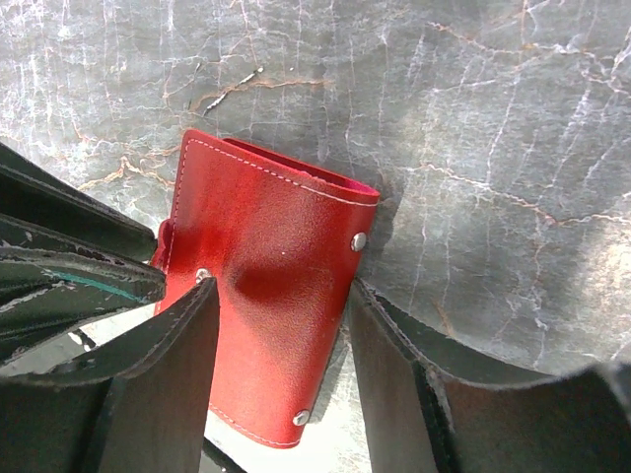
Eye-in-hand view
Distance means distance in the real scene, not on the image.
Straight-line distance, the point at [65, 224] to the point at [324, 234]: 8 centimeters.
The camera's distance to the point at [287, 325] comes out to 15 centimeters.
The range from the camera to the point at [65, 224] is 13 centimeters.
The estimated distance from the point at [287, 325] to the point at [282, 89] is 9 centimeters.
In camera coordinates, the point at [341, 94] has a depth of 15 centimeters.
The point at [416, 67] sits 13 centimeters from the camera.
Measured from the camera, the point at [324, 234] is 13 centimeters away.
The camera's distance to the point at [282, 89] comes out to 16 centimeters.
